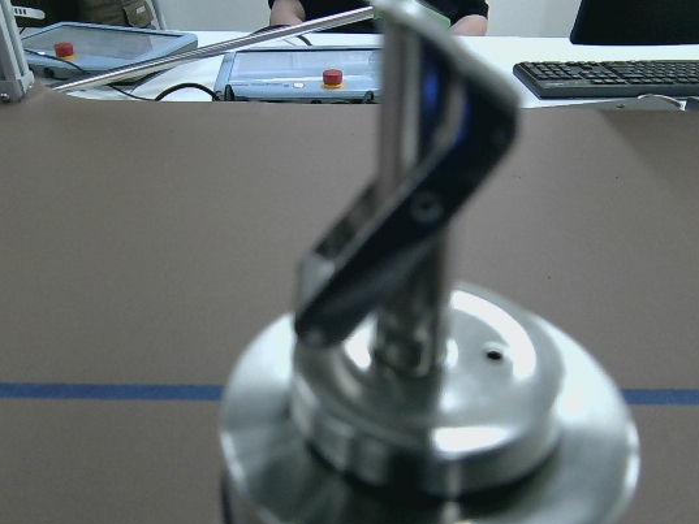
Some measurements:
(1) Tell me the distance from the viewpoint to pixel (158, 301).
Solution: 35.6 centimetres
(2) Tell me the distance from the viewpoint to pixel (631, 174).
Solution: 50.5 centimetres
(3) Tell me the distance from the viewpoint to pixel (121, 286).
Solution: 36.6 centimetres
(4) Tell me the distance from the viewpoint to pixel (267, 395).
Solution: 17.4 centimetres
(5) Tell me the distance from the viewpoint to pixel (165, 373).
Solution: 30.7 centimetres
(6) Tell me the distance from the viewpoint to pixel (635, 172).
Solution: 51.0 centimetres
